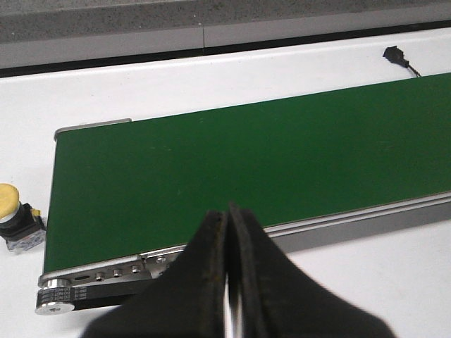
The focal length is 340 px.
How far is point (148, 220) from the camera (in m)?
0.30
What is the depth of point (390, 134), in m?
0.36
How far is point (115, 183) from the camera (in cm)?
32.7
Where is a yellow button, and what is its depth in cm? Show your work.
Position in the image: (8, 191)
Edges: (9, 184), (9, 214)
Size in pixels = 214 - 184 = 30 px
Real size ≈ 2.8 cm
Distance from the camera = focal length * real size / size in pixels = 340 * 2.8 / 30 = 31.7 cm
